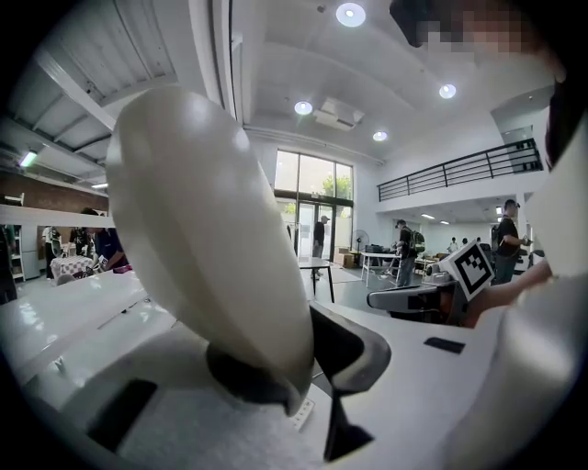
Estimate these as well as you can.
(1) Can you tell how far the point at (314, 200) is from the camera? Answer in metres. Use a full sentence.
Solution: The estimated depth of the point at (314, 200) from the camera is 5.53 m.
(2) Need to know if the point at (416, 262) is further from the camera than the point at (375, 192).
Solution: No
(3) The point at (386, 241) is how far from the camera? Answer in metres. Use a full sentence.
Solution: The depth of the point at (386, 241) is 5.96 m.
